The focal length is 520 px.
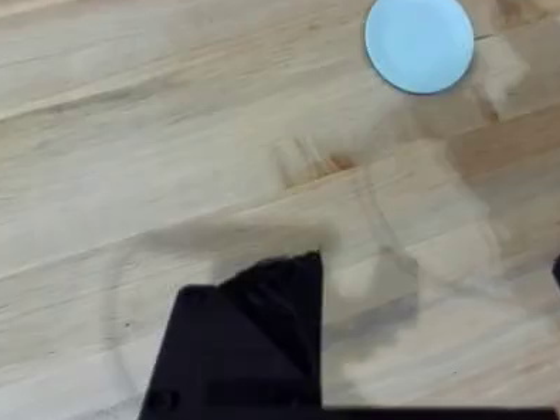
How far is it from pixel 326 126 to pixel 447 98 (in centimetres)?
13.1

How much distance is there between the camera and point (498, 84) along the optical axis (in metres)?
0.532

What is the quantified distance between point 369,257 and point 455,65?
0.710 ft

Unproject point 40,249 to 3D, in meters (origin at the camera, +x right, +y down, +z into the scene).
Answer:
(-0.215, 0.036, 0.483)

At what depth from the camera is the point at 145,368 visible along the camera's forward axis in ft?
1.569

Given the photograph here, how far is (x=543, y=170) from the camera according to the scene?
20.70 inches

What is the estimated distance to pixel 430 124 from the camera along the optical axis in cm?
52.3

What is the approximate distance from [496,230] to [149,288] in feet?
1.143

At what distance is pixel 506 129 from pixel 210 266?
0.335 m

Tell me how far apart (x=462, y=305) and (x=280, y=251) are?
19.2cm

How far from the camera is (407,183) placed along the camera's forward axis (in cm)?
51.4

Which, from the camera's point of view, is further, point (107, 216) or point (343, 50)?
point (343, 50)

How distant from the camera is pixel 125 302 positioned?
48.3 cm

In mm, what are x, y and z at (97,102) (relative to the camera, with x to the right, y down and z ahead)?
(-169, -99, 501)

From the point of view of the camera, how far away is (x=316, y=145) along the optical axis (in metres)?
0.511

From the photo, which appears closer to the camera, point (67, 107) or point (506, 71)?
point (67, 107)

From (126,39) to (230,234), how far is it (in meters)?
0.210

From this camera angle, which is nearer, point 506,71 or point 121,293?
point 121,293

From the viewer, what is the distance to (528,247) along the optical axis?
51.6cm

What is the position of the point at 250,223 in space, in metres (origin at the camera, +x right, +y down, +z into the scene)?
(-0.028, 0.013, 0.499)

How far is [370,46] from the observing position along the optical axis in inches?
20.44
